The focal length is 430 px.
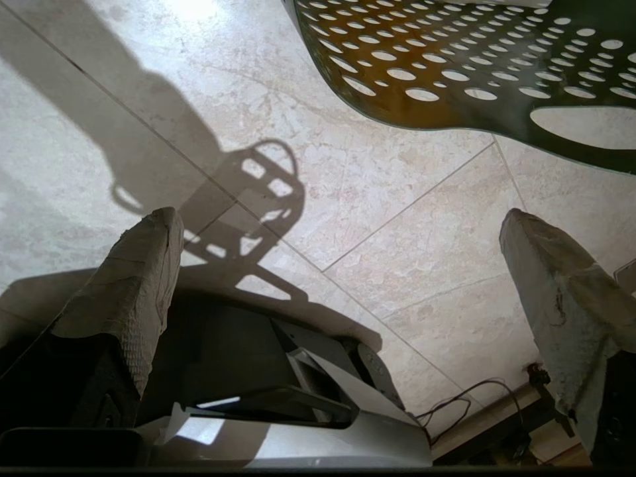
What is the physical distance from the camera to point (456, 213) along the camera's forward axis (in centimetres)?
77.9

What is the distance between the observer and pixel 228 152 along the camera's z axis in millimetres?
554

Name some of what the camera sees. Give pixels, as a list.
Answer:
- laundry basket (478, 59)

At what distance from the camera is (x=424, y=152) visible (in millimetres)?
667

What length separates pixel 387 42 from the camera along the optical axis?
0.34 meters

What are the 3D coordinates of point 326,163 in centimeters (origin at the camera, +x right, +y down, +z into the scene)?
(1.0, -10.6, 61.7)

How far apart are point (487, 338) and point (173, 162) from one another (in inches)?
36.11

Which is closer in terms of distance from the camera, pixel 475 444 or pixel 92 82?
pixel 92 82

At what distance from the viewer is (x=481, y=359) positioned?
1176 millimetres

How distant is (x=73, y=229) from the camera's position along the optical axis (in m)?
0.55

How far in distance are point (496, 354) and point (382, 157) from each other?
0.80 m

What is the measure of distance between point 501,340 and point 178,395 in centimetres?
90.3

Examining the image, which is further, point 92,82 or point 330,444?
point 330,444

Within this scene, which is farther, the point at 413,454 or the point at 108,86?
the point at 413,454

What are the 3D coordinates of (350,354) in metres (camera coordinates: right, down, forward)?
(0.063, 0.236, 0.869)

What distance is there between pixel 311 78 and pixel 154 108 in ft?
0.62

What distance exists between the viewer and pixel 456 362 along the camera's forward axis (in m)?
1.15

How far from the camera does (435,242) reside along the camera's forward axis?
2.668 ft
